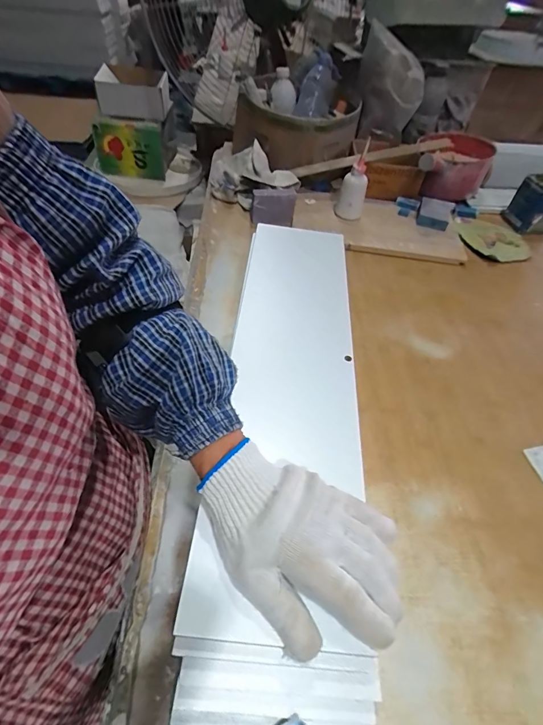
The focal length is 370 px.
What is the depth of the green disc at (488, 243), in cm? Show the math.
Edge pixels: (457, 232), (530, 252)
Physical size ≈ 18.4 cm
Apparent size = √((530 - 457)² + (252 - 232)²) = 76 px
Depth = focal length × physical size / apparent size = 370 × 18.4 / 76 = 89.6 cm
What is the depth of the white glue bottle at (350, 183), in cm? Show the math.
Edge pixels: (368, 137), (351, 221)
Physical size ≈ 20.0 cm
Apparent size = √((368 - 351)² + (221 - 137)²) = 86 px
Depth = focal length × physical size / apparent size = 370 × 20.0 / 86 = 86.0 cm
